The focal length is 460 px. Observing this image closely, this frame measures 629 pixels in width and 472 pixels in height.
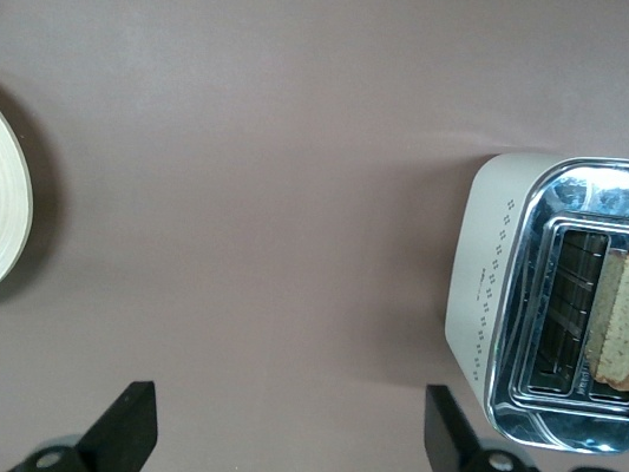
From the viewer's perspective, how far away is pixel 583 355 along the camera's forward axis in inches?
14.53

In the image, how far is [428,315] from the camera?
0.552 m

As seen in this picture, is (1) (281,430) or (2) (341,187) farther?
(1) (281,430)

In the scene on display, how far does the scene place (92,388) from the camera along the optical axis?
59.6cm

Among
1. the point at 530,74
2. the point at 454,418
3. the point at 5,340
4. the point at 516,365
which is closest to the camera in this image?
the point at 454,418

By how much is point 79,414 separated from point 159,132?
385 mm

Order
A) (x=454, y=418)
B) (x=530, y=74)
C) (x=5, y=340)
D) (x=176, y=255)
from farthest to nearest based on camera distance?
(x=5, y=340) → (x=176, y=255) → (x=530, y=74) → (x=454, y=418)

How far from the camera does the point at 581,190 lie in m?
0.340

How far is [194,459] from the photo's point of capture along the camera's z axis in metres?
0.610

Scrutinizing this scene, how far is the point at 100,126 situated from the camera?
0.527 metres

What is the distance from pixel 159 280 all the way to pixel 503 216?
1.302 ft

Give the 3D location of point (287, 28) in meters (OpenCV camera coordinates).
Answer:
(-0.029, -0.226, 0.494)

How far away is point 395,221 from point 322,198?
89 millimetres

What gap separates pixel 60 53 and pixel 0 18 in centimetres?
7.4

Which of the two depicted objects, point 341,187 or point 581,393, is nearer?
point 581,393

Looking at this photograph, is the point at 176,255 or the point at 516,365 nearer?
the point at 516,365

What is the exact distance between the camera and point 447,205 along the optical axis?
0.524 m

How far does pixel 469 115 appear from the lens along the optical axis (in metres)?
0.503

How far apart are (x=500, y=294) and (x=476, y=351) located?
0.071 m

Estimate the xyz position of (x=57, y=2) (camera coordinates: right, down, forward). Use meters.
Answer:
(-0.283, -0.257, 0.501)

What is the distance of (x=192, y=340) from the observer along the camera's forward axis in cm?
57.5

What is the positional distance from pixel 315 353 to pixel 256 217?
0.603ft

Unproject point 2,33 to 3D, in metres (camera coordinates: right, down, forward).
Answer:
(-0.349, -0.227, 0.512)
